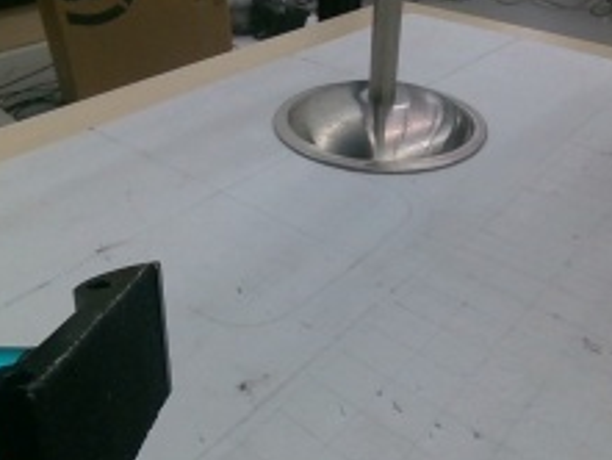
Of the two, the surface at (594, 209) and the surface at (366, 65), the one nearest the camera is the surface at (594, 209).
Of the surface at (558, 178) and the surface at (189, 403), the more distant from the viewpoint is the surface at (558, 178).
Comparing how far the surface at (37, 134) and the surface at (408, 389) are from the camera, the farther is the surface at (37, 134).
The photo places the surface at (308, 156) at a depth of 388 millimetres.
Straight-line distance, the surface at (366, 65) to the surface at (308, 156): 182 millimetres.
